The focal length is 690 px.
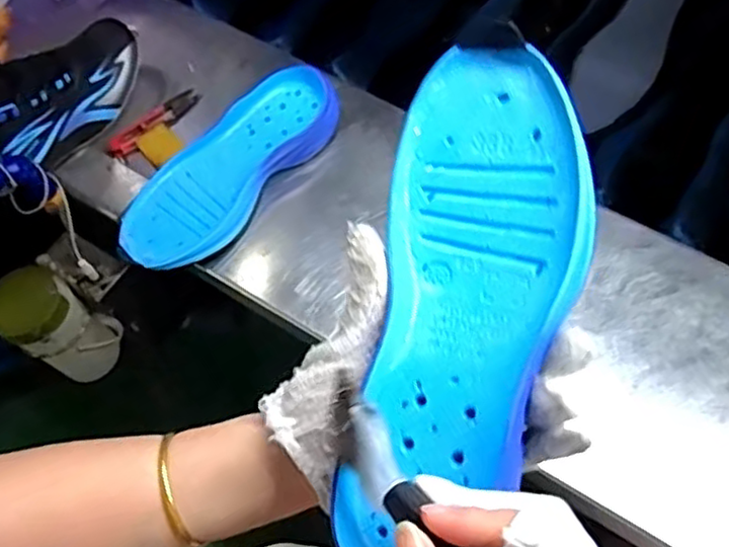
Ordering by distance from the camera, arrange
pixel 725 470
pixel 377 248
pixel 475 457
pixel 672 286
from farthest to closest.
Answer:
1. pixel 672 286
2. pixel 725 470
3. pixel 377 248
4. pixel 475 457

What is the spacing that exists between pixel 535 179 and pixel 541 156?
1.1 cm

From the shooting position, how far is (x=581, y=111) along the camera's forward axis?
72.4 cm

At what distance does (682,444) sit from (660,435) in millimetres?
17

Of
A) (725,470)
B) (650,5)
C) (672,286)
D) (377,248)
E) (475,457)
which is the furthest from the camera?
(650,5)

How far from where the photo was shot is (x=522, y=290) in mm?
317

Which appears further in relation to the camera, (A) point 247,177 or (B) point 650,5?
(B) point 650,5

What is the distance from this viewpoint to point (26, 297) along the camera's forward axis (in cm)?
65.2

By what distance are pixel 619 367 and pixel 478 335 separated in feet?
0.94

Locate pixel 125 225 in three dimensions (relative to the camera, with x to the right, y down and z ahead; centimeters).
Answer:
(-21.1, -4.1, 61.7)

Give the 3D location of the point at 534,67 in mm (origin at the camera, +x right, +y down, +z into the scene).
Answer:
(78, -94, 325)

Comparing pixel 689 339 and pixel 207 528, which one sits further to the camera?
pixel 689 339

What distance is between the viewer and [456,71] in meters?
0.34

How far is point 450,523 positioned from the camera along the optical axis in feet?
0.78

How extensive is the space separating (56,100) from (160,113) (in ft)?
0.31

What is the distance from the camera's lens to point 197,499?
346mm

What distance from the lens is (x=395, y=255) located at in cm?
32.8

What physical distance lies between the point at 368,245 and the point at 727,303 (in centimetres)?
38.9

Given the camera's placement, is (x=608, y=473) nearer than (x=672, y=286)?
Yes

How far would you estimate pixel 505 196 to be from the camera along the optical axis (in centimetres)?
33.1

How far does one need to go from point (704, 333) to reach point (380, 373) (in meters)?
0.36

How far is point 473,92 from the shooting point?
1.110 feet

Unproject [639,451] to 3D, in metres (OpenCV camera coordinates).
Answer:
(0.213, 0.138, 0.524)
